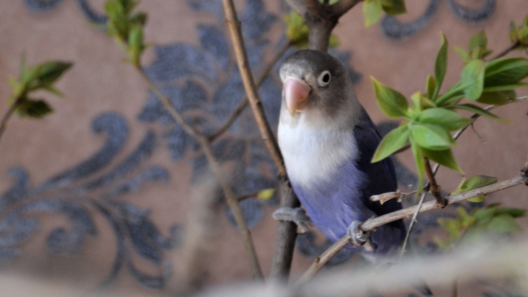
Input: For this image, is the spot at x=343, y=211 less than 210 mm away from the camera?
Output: no
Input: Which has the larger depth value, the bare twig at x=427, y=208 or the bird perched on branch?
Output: the bird perched on branch
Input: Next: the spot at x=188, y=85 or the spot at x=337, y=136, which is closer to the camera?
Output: the spot at x=337, y=136
